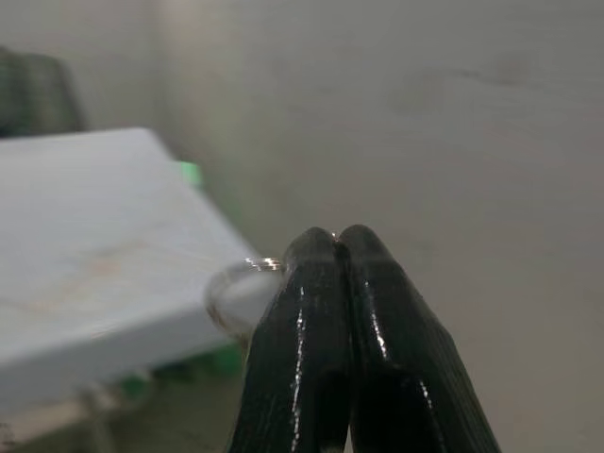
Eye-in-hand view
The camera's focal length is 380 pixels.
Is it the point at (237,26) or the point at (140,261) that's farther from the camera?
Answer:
the point at (237,26)
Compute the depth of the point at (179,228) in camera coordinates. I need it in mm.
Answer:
405 mm
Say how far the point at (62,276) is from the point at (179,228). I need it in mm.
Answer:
117 mm
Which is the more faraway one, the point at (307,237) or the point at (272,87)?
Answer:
the point at (272,87)
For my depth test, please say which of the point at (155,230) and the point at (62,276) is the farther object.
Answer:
the point at (155,230)
